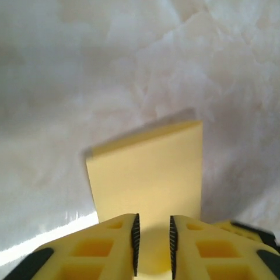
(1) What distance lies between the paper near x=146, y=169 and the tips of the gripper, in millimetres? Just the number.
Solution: 82
